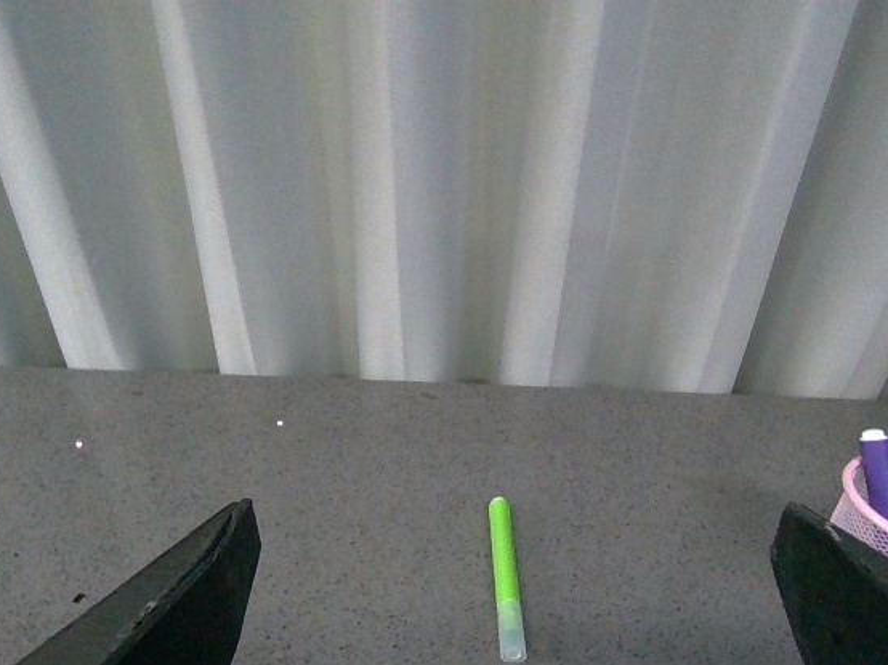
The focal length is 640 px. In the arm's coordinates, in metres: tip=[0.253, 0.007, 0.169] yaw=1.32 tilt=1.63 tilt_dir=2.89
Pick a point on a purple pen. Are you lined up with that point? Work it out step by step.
Purple pen: pixel (877, 463)
Where the gripper would land if lowered vertically: below the image
Gap right in the image ≈ 0.265 m
Gap up in the image ≈ 0.254 m
Image right, in the arm's axes = (cos(yaw), sin(yaw)) = (cos(1.32), sin(1.32)) = (0.248, 0.969)
Image up, in the arm's axes = (-sin(yaw), cos(yaw)) = (-0.969, 0.248)
Move = gap right × image right + gap up × image up = 0.265 × (0.248, 0.969) + 0.254 × (-0.969, 0.248) = (-0.180, 0.320) m
Goal = tip + move = (0.253, 0.007) + (-0.180, 0.320) = (0.073, 0.327) m
Length of the move = √((-0.180)² + 0.320²) = 0.367 m
Lined up (within 0.02 m)? 0.367 ≥ 0.02, so no
